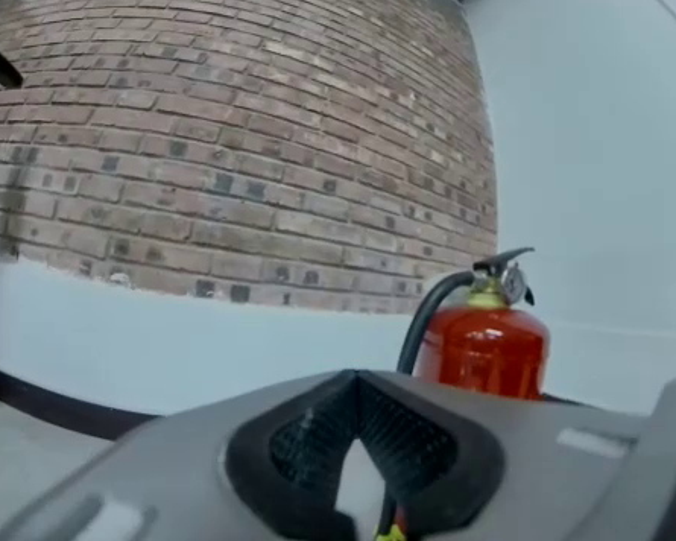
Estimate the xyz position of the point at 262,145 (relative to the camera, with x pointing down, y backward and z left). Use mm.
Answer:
(-297, -485, 183)

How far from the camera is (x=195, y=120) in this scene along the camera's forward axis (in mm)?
419

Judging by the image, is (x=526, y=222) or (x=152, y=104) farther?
(x=526, y=222)

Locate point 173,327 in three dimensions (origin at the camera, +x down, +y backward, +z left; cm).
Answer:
(11.9, -40.3, 33.2)

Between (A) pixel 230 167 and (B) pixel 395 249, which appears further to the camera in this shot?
(B) pixel 395 249

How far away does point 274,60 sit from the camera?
480mm

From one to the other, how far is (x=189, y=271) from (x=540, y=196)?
1168 mm

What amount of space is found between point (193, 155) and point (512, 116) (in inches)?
49.94

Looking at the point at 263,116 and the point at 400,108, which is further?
the point at 400,108

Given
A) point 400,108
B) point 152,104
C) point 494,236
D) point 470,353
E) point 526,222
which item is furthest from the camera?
point 494,236

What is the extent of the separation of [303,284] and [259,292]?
0.103m

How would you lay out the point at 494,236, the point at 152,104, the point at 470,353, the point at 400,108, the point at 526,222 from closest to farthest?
the point at 470,353, the point at 152,104, the point at 400,108, the point at 526,222, the point at 494,236

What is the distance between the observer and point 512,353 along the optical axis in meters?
0.151

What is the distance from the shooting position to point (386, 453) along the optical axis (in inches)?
3.04

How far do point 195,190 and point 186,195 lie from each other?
0.022 metres

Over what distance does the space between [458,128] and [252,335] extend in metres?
1.021

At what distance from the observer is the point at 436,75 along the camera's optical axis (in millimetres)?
726

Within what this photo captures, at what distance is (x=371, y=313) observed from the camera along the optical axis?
606 millimetres

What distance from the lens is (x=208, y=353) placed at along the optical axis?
0.423m

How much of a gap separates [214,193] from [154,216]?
140mm

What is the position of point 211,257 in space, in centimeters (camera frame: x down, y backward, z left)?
(-2.6, -45.2, 26.9)

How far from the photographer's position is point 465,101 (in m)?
0.796

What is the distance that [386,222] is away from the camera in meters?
0.623
